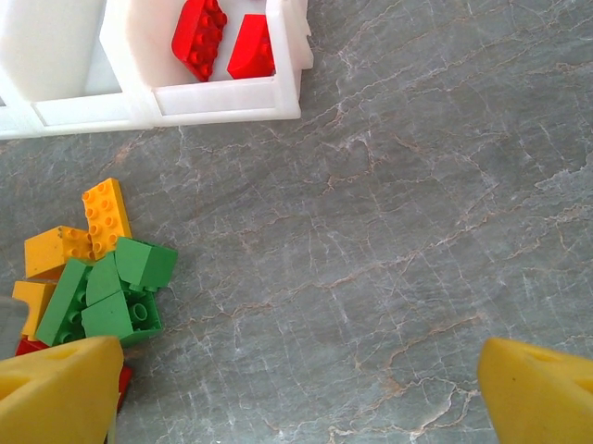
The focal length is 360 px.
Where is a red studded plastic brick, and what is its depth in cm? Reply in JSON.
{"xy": [202, 18], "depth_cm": 28.2}
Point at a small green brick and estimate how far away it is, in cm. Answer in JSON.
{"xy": [145, 264], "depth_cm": 25.1}
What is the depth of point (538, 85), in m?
0.230
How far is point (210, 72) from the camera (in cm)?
29.7
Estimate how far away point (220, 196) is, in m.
0.281
